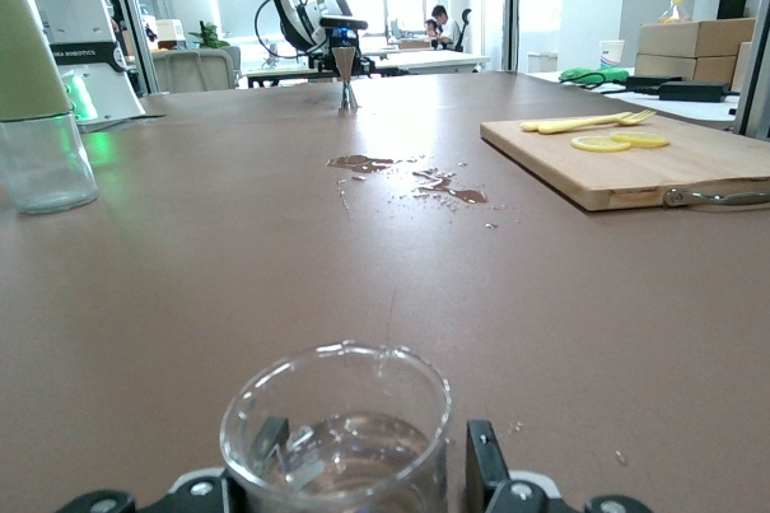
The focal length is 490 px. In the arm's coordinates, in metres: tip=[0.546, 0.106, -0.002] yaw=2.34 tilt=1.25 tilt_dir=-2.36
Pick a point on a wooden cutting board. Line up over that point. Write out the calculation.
Wooden cutting board: at (705, 159)
Spot straight below the gripper: (378, 442)
Gap right in the image ≈ 0.279 m
Gap up in the image ≈ 0.305 m
Image right, in the arm's axes = (cos(yaw), sin(yaw)) = (cos(2.34), sin(2.34)) = (-0.696, 0.718)
Image up, in the arm's axes = (-sin(yaw), cos(yaw)) = (-0.718, -0.696)
Move = gap right · image right + gap up · image up = 0.279 · (-0.696, 0.718) + 0.305 · (-0.718, -0.696) = (-0.413, -0.012) m
New position = tip + move = (0.546, 0.106) + (-0.413, -0.012) = (0.133, 0.094) m
Distance to move = √((-0.413)² + (-0.012)²) = 0.413 m
Lined up to begin with (within 0.02 m)? 0.413 ≥ 0.02, so no
